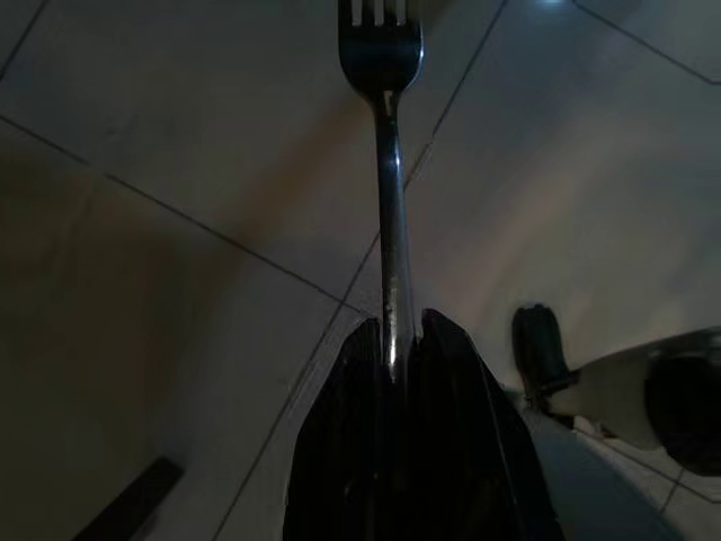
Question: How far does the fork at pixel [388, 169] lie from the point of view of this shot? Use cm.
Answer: I'd estimate 11.9 cm.

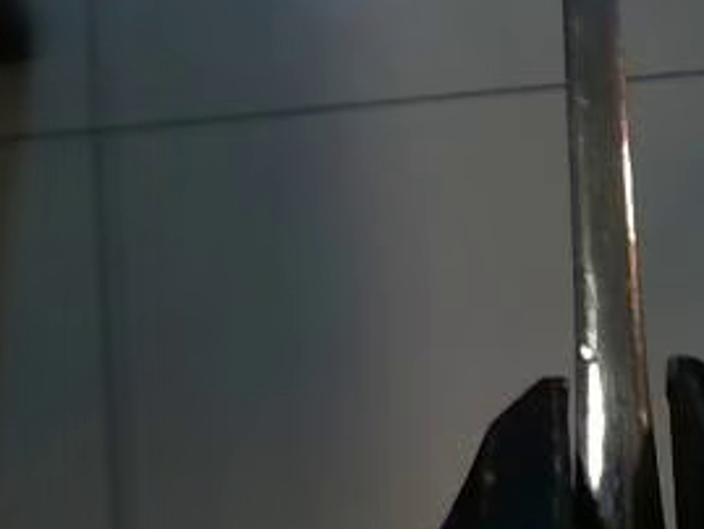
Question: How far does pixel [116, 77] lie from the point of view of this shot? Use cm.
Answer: I'd estimate 86.5 cm.

